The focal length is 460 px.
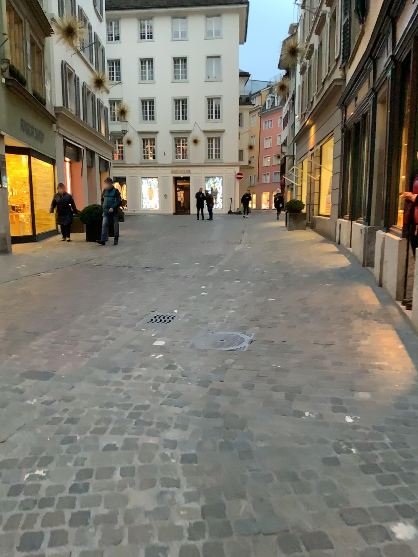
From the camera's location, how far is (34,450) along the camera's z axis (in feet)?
7.60

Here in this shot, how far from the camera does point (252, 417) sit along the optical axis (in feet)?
8.49

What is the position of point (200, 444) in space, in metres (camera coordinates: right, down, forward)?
(-0.04, 0.86, 2.33)

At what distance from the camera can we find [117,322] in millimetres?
4520

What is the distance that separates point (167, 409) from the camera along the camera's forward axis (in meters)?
2.72

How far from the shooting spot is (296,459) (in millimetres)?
2168

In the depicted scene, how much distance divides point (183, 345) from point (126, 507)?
1986 millimetres

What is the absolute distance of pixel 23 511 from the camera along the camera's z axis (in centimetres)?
188

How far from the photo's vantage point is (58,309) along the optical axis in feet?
16.3

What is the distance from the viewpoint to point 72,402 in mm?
2832

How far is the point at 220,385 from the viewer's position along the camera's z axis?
9.97ft

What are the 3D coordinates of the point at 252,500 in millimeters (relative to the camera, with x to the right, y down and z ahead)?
(182, 936, 1896)

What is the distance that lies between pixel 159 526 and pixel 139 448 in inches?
22.3

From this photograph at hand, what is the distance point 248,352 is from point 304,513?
6.10 ft

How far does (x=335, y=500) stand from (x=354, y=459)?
1.07 feet

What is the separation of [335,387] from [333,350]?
2.34 feet

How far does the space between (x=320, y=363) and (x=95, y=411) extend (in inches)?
63.8

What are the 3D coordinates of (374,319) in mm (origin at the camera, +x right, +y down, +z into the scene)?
(1596, 456, 4434)
